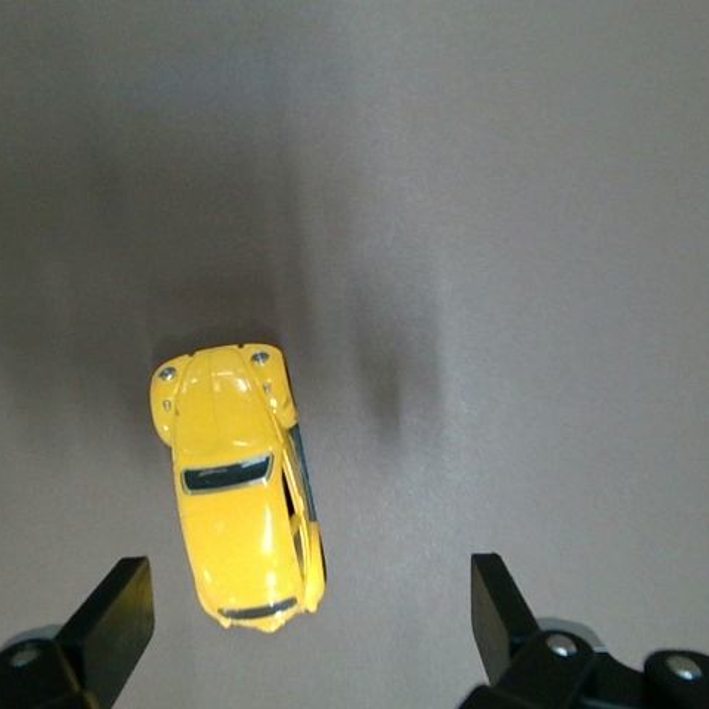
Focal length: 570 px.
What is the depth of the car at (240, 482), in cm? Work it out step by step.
True span ≈ 9.1 cm
Opposite edges: (209, 349), (275, 629)
Span in pixels = sqrt((275 - 209)^2 + (629 - 349)^2) = 288 px
Depth = focal length * true span / span in pixels = 570 * 9.1 / 288 = 18.0 cm
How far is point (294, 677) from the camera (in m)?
0.23
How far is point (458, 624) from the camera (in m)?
0.23
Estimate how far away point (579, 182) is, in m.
0.20
